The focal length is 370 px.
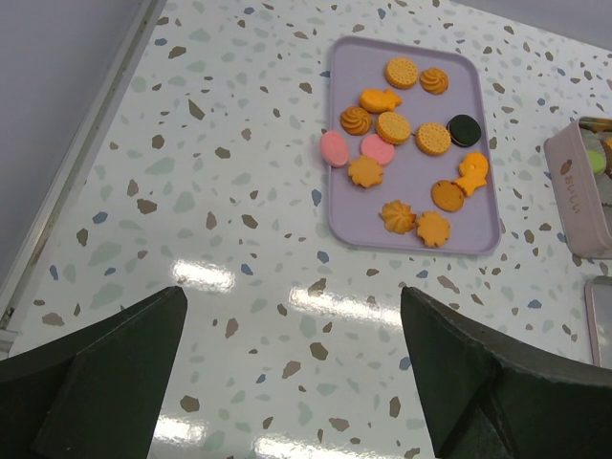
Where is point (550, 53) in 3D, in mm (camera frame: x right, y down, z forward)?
(387, -292, 599)

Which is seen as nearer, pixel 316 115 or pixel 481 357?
pixel 481 357

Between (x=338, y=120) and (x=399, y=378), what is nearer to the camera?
(x=399, y=378)

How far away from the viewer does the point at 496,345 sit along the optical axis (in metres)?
0.086

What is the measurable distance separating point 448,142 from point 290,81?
0.223 metres

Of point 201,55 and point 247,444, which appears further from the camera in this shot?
point 201,55

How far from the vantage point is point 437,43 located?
1.844 feet

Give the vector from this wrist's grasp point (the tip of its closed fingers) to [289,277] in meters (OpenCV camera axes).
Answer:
(-0.017, 0.025, 0.262)

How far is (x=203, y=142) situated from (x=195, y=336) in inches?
8.80

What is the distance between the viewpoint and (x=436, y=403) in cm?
10.8

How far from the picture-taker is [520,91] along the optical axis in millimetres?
560

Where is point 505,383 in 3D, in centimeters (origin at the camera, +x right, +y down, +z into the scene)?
(3.7, 2.9, 7.1)

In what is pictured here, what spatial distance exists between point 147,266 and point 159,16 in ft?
1.116

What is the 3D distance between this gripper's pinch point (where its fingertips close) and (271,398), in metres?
0.264

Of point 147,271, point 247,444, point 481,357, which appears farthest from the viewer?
point 147,271

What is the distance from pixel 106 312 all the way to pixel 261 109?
29.3 cm

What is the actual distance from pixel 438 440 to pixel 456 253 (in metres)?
0.370

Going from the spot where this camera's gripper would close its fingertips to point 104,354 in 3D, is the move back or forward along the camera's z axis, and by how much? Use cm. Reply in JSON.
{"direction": "back", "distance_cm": 5.9}

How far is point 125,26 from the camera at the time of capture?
49.2 cm

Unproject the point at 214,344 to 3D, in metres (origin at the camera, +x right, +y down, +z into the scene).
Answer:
(-0.099, 0.113, 0.376)

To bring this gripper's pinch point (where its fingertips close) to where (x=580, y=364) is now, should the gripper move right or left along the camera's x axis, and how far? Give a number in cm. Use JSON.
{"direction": "right", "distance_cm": 6.2}

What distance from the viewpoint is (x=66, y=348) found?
0.084 m

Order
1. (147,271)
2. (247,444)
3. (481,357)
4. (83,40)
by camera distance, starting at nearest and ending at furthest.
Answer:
(481,357)
(247,444)
(147,271)
(83,40)

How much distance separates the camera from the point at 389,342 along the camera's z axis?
407 mm

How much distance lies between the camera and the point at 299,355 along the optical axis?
1.269 ft

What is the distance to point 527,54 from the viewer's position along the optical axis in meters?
0.588

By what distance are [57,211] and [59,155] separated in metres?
0.076
